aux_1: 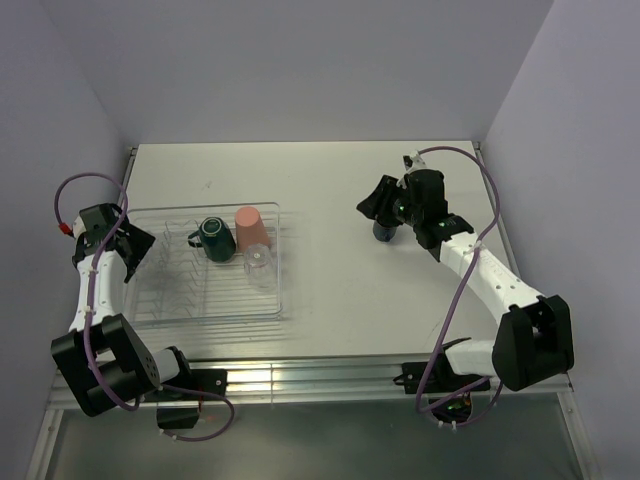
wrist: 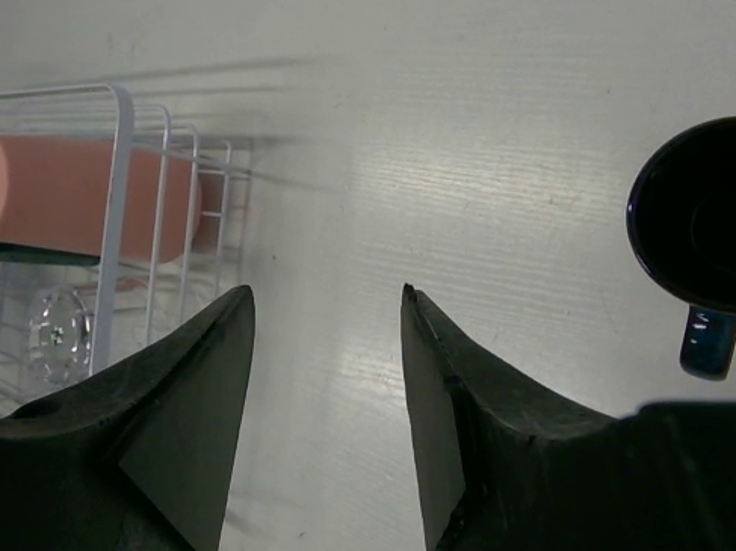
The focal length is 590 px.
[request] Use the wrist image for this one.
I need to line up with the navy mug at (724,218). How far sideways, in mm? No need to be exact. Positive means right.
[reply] 158
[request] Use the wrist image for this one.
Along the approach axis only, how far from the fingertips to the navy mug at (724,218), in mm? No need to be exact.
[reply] 75
